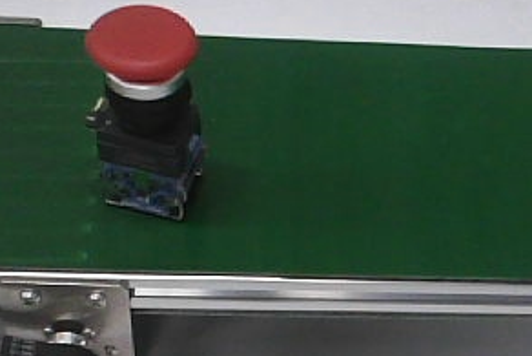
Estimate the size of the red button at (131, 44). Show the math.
Real span ≈ 3.8 cm
Opposite edges: (86, 44), (197, 44)
Span in pixels = 197 - 86 = 111 px
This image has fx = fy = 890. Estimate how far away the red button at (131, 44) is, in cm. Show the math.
Distance from the camera = focal length × real span / span in pixels = 890 × 3.8 / 111 = 30.5 cm
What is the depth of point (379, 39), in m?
0.56
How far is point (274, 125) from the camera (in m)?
0.40
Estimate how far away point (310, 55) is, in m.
0.43
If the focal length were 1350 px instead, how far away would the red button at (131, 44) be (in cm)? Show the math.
Distance from the camera = focal length × real span / span in pixels = 1350 × 3.8 / 111 = 46.2 cm
